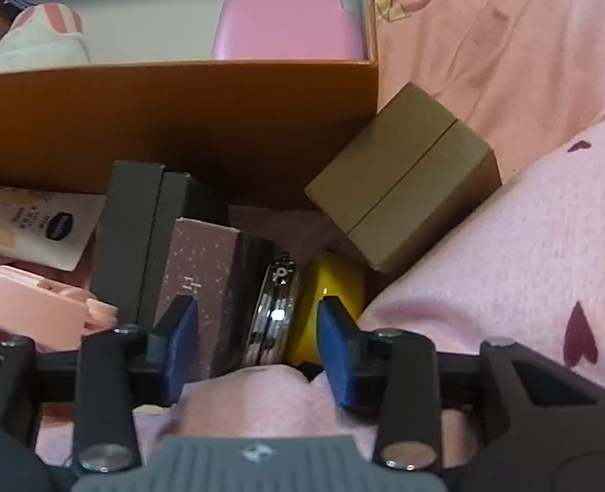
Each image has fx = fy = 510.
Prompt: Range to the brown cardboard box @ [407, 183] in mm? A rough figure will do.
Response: 176

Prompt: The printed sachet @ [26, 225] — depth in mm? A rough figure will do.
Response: 249

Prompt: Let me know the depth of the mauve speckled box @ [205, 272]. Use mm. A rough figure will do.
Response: 169

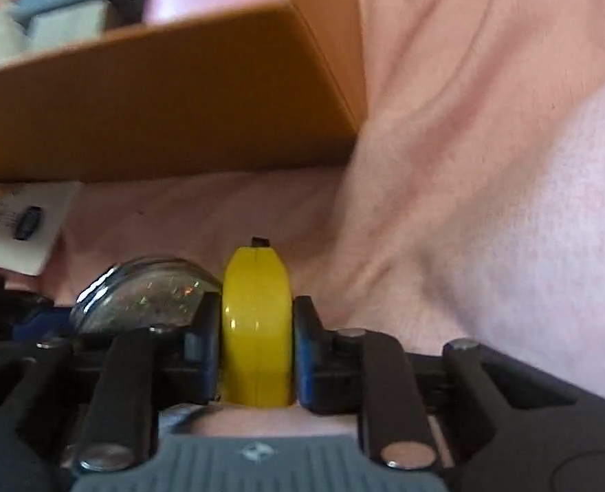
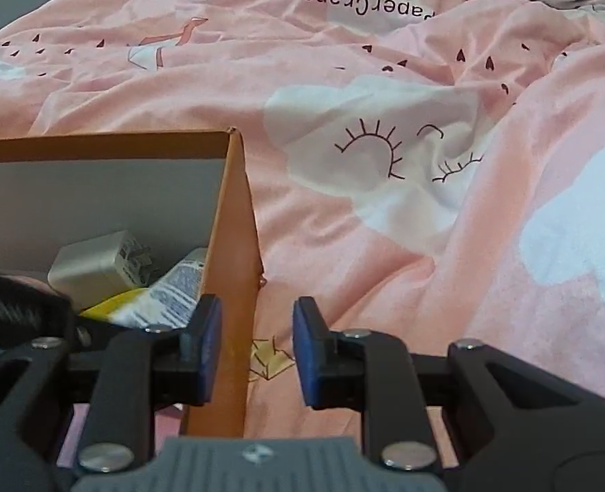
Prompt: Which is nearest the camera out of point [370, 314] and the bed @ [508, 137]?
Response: point [370, 314]

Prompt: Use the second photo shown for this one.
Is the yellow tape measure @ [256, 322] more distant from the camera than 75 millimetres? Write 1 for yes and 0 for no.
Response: 1

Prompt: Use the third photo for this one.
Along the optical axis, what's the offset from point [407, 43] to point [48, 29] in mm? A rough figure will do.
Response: 92

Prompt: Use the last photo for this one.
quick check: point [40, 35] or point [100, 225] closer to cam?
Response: point [100, 225]

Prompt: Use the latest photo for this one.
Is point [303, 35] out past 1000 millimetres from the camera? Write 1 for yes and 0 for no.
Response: 0

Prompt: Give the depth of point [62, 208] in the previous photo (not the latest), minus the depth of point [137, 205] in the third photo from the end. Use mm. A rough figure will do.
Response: 47

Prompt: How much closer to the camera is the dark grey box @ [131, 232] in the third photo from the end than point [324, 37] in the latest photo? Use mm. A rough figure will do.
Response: 394

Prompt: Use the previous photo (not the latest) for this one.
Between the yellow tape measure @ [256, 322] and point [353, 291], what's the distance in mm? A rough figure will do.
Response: 62

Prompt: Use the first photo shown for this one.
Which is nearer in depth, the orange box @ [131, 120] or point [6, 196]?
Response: orange box @ [131, 120]

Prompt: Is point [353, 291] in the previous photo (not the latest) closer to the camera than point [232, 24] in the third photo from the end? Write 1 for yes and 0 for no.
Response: 1

